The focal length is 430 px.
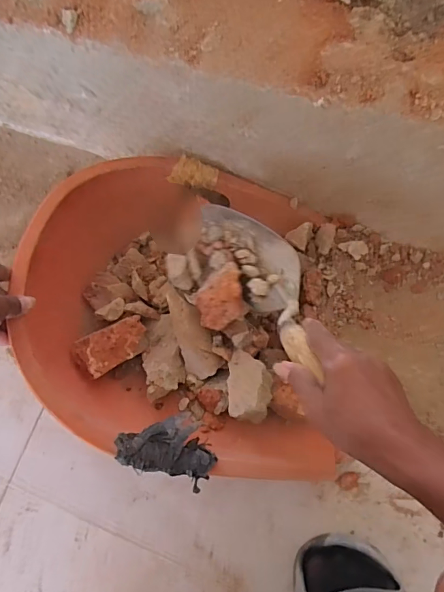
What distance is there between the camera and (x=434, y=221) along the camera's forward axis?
0.579 m

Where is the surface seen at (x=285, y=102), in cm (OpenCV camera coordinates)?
(7.3, -22.2, 48.9)

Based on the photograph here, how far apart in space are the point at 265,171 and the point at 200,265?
192 millimetres

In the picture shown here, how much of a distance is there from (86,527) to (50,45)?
1.927ft

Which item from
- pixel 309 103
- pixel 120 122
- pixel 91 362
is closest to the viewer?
pixel 309 103

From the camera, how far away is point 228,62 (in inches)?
18.78

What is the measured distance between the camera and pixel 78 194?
541 millimetres

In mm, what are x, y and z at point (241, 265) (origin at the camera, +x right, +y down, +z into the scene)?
(22, -34, 472)

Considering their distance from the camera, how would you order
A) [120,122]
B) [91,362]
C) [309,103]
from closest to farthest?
[309,103] < [91,362] < [120,122]

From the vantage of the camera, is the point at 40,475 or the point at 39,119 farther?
the point at 39,119

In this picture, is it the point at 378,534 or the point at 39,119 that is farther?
the point at 39,119

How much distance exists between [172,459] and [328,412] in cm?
17.6

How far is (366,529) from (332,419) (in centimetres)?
25.3

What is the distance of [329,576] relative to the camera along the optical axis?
463 mm

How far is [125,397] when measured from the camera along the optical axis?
55.3 centimetres

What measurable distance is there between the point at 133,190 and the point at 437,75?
0.395 m

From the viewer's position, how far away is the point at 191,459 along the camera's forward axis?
0.439 metres

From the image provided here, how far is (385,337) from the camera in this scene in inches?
23.96

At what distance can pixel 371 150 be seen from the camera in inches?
19.99

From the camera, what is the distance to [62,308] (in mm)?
543

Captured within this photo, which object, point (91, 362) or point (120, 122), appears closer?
point (91, 362)

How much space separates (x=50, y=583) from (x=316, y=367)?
1.339 ft

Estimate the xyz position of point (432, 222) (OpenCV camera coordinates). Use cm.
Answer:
(28.7, -10.1, 58.0)
